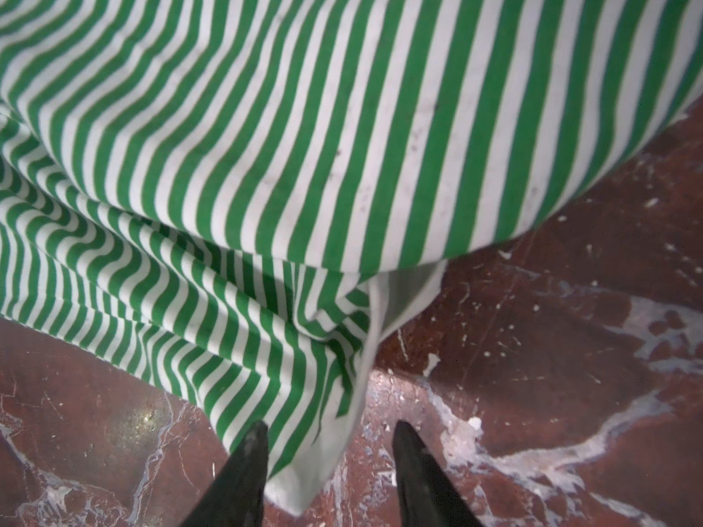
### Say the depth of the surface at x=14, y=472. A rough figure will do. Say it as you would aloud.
one hundred seventy-four millimetres

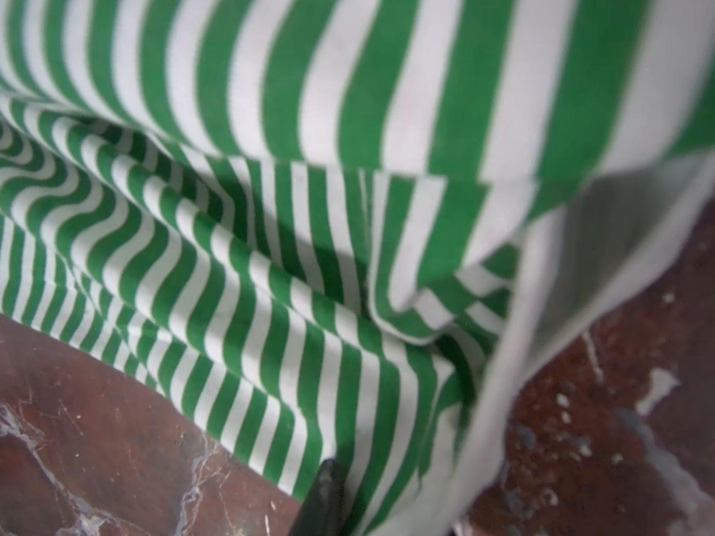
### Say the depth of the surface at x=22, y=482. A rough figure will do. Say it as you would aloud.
one hundred ninety-nine millimetres

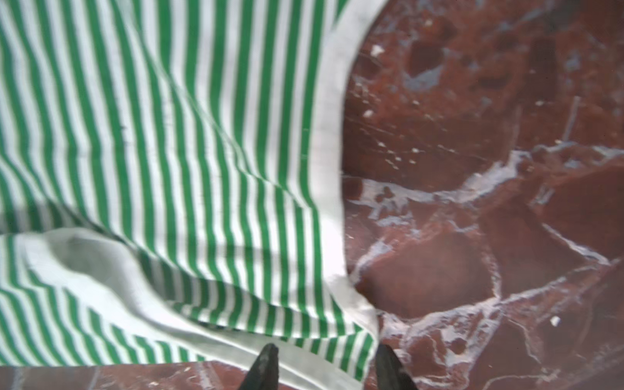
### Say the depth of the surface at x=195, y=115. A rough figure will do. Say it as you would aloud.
one hundred twenty-two millimetres

